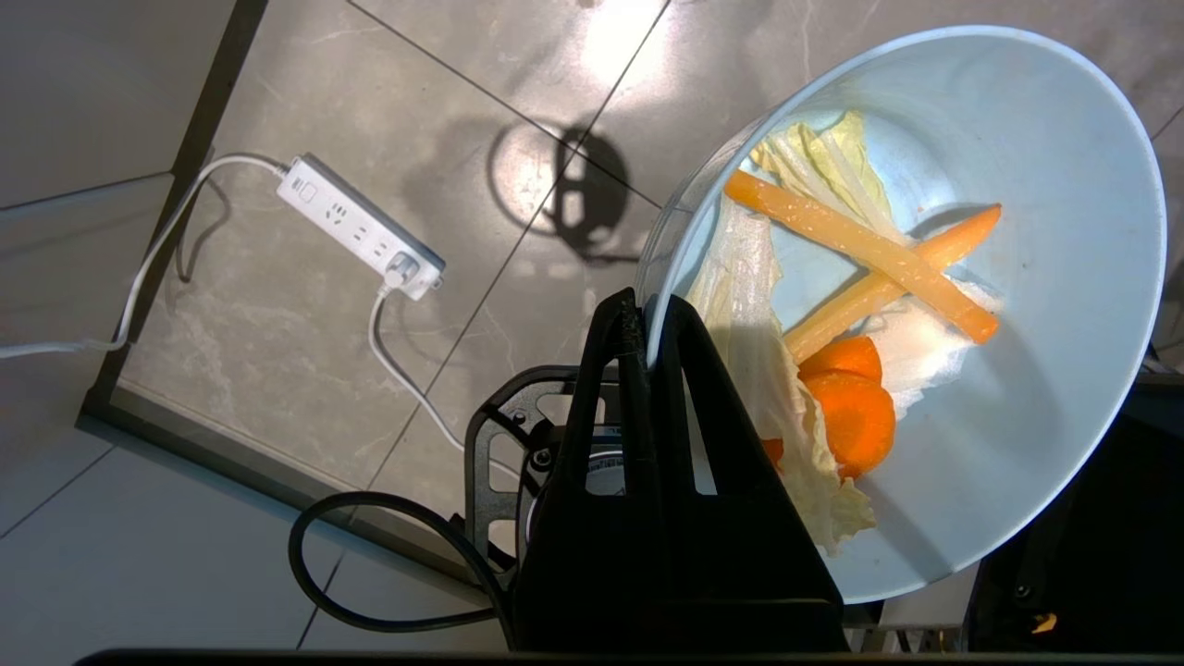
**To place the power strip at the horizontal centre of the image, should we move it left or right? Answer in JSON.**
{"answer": "right"}

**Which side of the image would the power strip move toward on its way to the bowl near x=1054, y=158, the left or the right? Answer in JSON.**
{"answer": "right"}

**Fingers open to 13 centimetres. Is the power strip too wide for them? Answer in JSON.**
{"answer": false}

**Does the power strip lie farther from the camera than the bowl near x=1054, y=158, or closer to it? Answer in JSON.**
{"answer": "farther"}

